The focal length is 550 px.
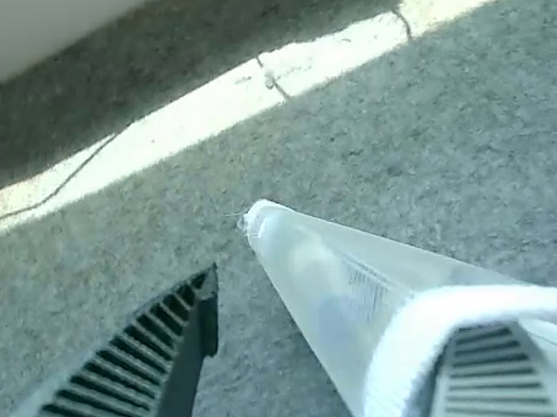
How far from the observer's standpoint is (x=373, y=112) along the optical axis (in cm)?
36.0

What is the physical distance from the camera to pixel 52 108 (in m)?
0.42

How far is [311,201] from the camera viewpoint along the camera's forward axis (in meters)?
0.35

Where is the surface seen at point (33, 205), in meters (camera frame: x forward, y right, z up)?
(0.393, -0.178, 0.002)

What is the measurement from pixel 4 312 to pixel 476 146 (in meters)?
0.32

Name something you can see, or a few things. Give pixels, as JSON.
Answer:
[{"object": "pouch", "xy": [328, 280]}]

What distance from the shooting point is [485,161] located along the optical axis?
332 millimetres

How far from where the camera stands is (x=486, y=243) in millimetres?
315

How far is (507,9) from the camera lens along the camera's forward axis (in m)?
0.36

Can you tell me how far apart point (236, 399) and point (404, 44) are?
0.816 feet

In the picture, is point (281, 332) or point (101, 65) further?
point (101, 65)

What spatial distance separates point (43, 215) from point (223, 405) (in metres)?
0.19

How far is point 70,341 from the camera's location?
348 mm

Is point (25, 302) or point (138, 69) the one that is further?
point (138, 69)

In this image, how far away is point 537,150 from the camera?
32.8 cm

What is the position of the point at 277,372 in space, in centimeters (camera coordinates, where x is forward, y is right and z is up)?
(31.3, -0.1, -9.2)

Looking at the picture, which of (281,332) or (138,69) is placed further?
(138,69)

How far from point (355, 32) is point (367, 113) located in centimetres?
6.6
